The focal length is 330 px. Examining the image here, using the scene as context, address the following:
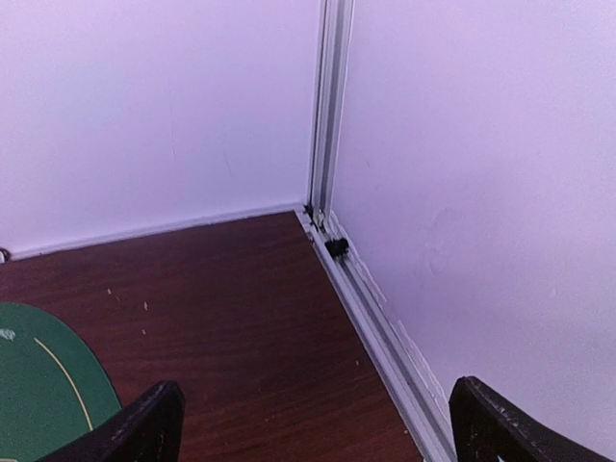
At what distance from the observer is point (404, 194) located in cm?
32.6

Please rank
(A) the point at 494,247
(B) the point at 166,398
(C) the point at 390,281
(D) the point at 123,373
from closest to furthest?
1. (B) the point at 166,398
2. (A) the point at 494,247
3. (D) the point at 123,373
4. (C) the point at 390,281

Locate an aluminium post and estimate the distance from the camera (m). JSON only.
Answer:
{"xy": [325, 106], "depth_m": 0.426}

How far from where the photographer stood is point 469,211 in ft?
0.802

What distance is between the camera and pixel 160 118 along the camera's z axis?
372mm

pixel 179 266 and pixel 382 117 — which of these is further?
pixel 179 266

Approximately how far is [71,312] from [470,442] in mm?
409

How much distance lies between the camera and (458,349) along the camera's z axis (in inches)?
10.78

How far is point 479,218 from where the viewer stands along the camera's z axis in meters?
0.234

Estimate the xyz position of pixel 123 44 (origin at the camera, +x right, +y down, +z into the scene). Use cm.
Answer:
(-22.3, -21.7, 29.7)

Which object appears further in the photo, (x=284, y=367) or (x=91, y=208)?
(x=91, y=208)

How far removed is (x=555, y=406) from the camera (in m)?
0.166

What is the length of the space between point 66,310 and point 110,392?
0.134m

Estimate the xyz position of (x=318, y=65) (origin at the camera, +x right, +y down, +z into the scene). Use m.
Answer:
(0.007, -0.218, 0.401)

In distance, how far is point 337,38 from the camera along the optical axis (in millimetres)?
366

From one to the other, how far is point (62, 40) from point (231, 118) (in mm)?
251

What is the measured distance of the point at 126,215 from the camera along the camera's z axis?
43.3 cm

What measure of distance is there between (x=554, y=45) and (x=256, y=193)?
43.2 cm
